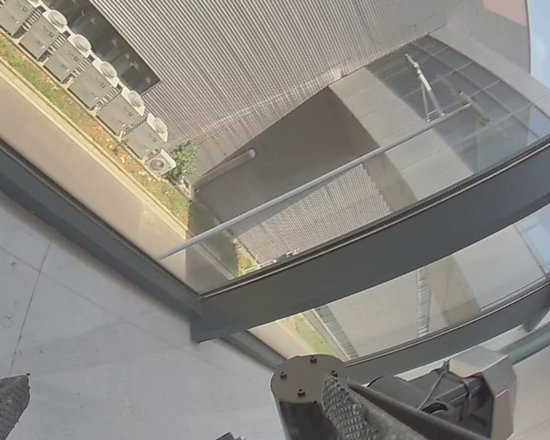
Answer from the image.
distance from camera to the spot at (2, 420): 0.052 meters
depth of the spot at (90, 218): 0.671 meters
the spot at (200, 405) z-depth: 0.891 meters
